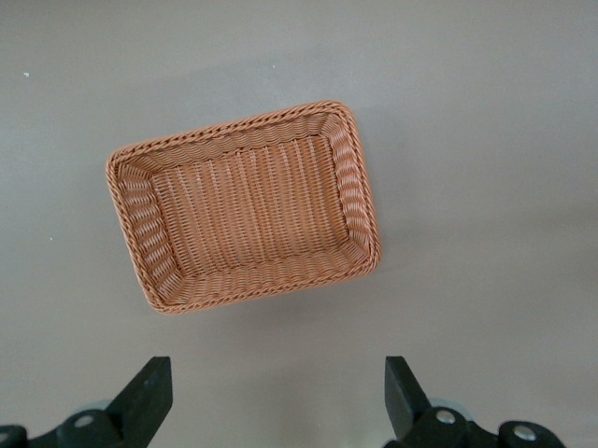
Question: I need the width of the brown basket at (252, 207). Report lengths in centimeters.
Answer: 24.1 cm

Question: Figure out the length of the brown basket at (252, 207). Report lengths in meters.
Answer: 0.342 m

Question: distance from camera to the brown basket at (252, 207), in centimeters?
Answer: 54.9 cm

